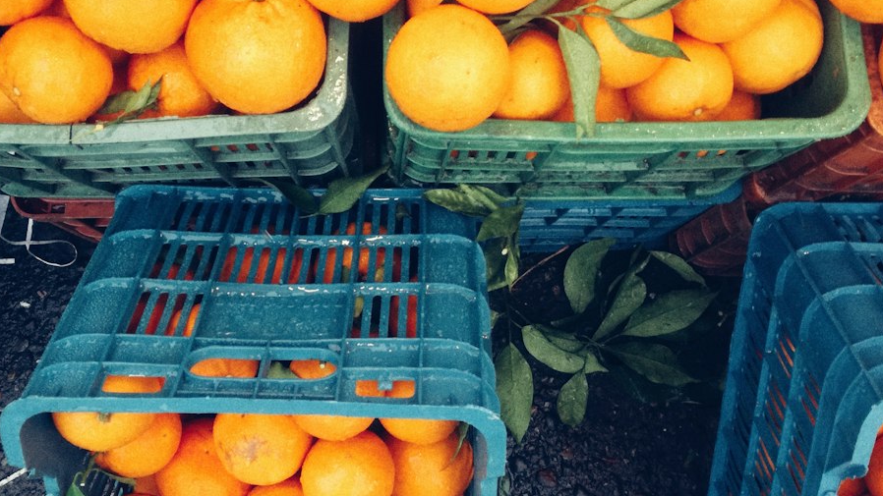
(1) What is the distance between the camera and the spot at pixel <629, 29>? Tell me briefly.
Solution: The depth is 61.3 centimeters.
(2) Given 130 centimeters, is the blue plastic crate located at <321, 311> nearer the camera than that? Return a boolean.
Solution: True
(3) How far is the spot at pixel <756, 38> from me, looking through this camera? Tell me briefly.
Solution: Around 66.3 centimeters.
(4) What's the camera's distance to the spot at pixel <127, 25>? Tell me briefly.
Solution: Estimated at 62.5 centimeters.
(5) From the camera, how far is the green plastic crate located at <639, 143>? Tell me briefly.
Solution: I'd estimate 67.4 centimeters.
